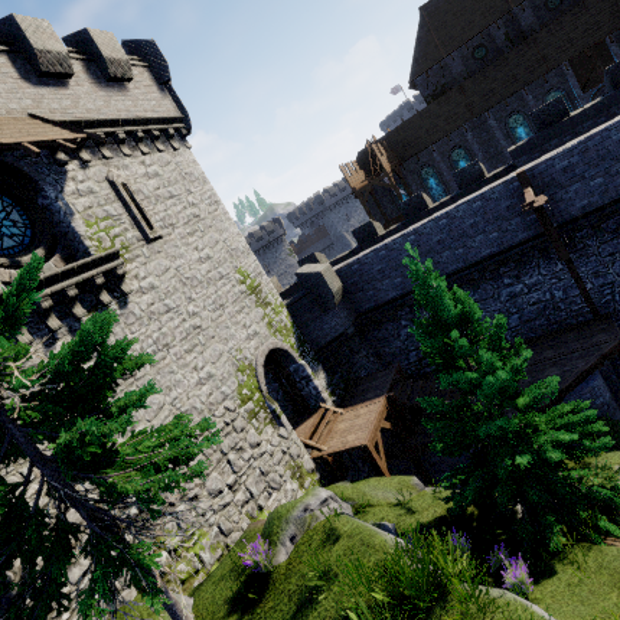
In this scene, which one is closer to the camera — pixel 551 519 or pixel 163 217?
pixel 551 519

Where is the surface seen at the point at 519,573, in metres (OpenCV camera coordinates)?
(4.18, 5.32, 9.80)

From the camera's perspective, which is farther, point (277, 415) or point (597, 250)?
point (597, 250)

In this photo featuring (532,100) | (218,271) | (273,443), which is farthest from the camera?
(532,100)

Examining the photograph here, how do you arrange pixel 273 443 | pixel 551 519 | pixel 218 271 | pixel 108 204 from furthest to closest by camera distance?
1. pixel 218 271
2. pixel 273 443
3. pixel 108 204
4. pixel 551 519

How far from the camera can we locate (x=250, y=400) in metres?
16.5

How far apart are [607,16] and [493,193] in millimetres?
27842

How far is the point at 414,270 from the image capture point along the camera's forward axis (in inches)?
451

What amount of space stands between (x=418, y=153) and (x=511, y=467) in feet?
124

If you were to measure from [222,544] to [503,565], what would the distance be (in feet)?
22.0

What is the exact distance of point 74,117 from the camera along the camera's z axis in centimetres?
1426

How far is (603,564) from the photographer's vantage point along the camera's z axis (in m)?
9.95

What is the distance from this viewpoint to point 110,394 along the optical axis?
6.92m

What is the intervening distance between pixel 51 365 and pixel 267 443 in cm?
1052

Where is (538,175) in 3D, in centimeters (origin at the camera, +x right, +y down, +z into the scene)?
(882, -529, 1892)

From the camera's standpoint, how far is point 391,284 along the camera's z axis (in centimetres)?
2256

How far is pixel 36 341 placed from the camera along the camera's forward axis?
10.9 m

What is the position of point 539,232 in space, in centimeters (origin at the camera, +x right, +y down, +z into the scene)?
(917, -313, 1956)

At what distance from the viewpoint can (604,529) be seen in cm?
1077

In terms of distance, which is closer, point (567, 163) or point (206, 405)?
point (206, 405)

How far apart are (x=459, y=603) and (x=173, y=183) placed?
16231 millimetres

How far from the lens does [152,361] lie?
24.0ft

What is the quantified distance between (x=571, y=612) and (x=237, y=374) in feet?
36.3
